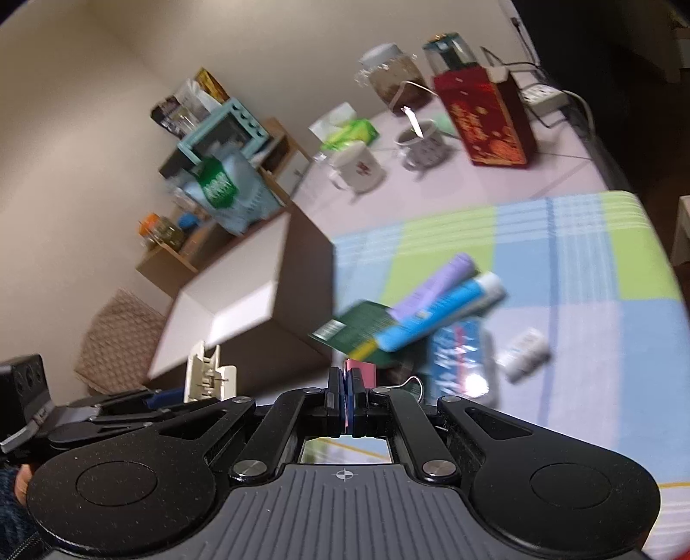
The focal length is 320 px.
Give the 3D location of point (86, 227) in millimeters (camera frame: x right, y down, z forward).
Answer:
(-1110, -304, 1032)

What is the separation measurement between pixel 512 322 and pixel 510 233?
127 mm

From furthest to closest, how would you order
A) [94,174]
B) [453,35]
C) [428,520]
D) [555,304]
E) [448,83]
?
[94,174]
[453,35]
[448,83]
[555,304]
[428,520]

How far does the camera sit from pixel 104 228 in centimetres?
110.2

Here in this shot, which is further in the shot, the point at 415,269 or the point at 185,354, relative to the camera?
the point at 185,354

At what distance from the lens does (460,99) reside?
0.376 metres

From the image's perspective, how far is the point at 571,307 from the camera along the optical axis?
0.262m

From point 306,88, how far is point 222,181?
1016 millimetres

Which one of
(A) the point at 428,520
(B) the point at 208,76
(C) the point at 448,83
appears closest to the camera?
(A) the point at 428,520

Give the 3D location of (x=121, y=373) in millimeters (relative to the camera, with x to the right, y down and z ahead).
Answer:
(-875, 297, 1022)

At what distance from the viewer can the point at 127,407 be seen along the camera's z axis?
232 mm

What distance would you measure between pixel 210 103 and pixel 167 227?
0.659 metres

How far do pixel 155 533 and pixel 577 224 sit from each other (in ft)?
1.396

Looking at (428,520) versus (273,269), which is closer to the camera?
(428,520)

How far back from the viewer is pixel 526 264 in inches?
12.69

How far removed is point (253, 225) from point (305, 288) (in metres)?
0.263

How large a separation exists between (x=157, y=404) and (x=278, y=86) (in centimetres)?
150.9

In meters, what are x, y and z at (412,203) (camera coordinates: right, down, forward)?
(0.117, -0.162, 0.528)

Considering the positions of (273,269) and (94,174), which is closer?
(273,269)

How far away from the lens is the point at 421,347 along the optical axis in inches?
13.16

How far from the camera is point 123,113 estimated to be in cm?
115.3

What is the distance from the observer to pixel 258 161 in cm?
131.8

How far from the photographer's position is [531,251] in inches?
12.85
